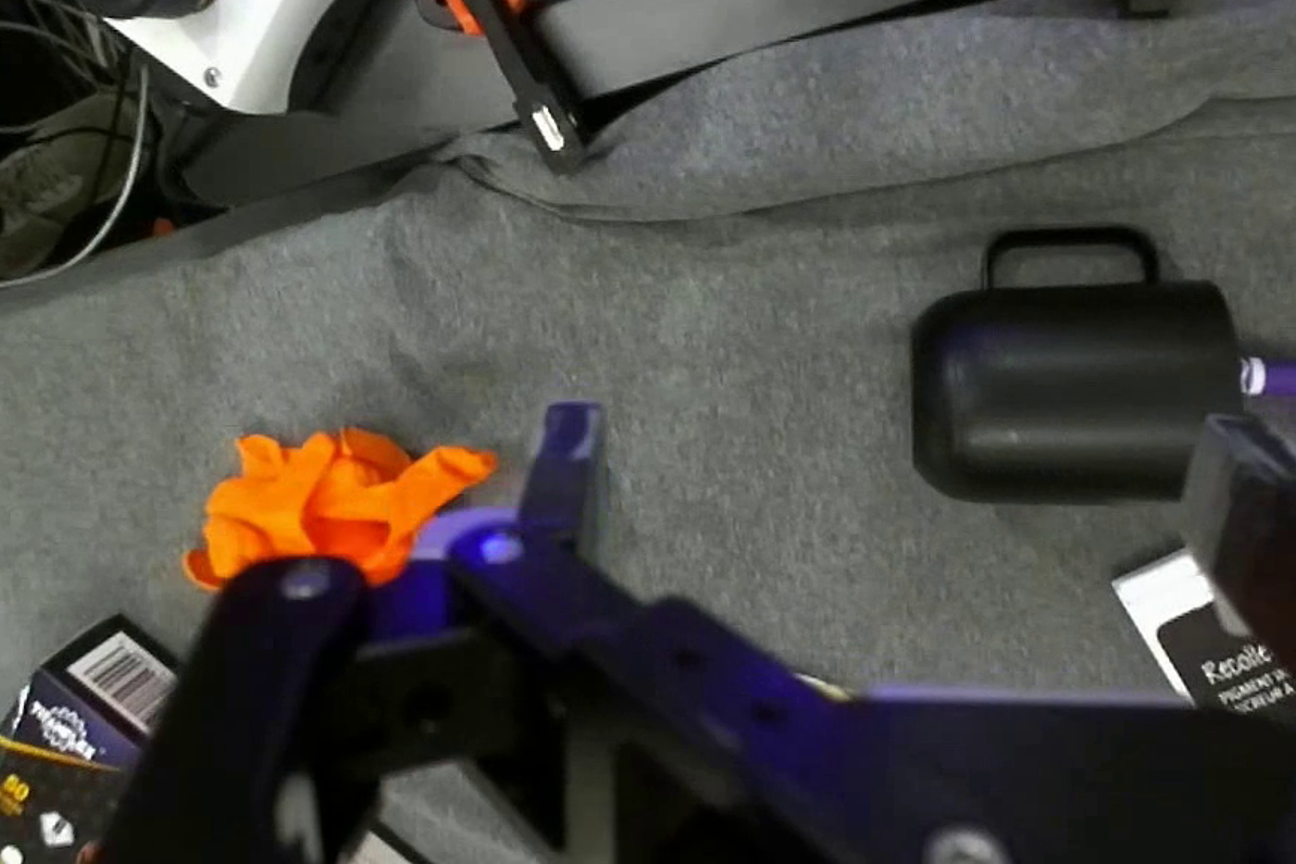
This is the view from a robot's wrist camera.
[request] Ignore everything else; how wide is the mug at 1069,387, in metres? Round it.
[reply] About 0.11 m across.
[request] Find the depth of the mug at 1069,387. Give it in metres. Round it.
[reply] Estimated at 0.38 m.
